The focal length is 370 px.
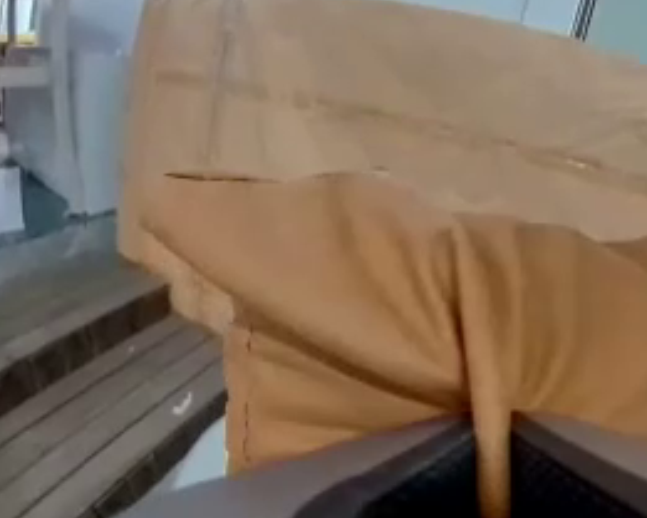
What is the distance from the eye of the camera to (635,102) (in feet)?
1.52

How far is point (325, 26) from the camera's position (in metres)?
0.75

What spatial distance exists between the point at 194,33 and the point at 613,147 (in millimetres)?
1052

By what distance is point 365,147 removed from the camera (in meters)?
0.79

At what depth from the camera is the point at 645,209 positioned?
1.685ft

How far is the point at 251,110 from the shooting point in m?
0.91

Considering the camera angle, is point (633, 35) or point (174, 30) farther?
point (174, 30)

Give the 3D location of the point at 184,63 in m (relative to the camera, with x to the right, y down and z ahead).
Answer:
(-0.401, -0.501, 0.982)

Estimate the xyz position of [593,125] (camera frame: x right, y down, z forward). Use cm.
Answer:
(47.0, -24.6, 52.1)

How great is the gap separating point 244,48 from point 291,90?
0.18m

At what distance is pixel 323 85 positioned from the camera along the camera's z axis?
31.31 inches

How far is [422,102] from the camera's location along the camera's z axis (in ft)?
2.26

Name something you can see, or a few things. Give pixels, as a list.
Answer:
- orange cloth [494,385]

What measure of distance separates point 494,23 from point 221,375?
1.02 metres

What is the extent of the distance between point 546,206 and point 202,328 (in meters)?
0.99

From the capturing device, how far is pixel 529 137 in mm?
596

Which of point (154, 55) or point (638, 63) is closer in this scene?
point (638, 63)
